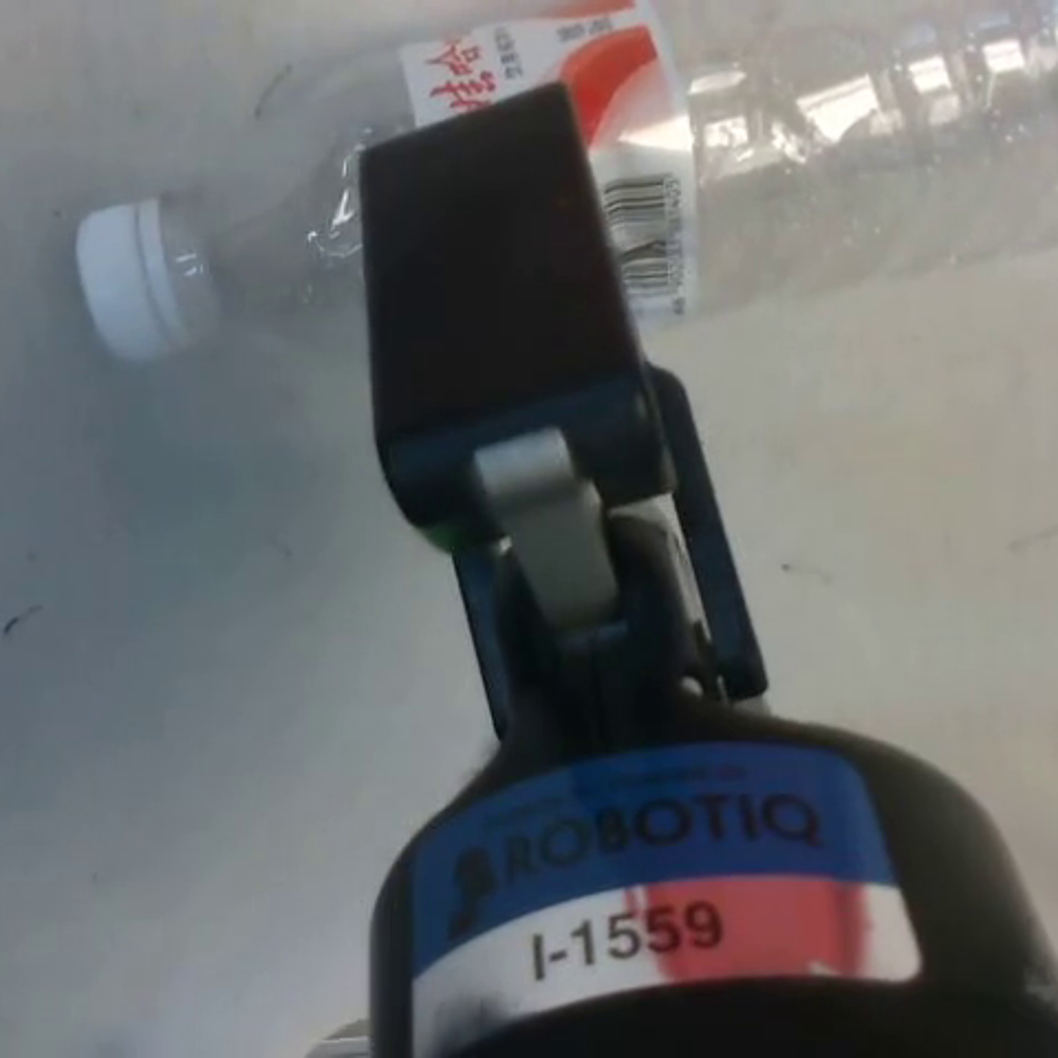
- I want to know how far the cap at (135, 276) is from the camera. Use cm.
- 26.9 cm
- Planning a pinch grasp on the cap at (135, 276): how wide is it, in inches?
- 1.0 in
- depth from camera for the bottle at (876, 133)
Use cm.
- 24.7 cm
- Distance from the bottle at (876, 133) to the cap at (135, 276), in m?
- 0.143 m
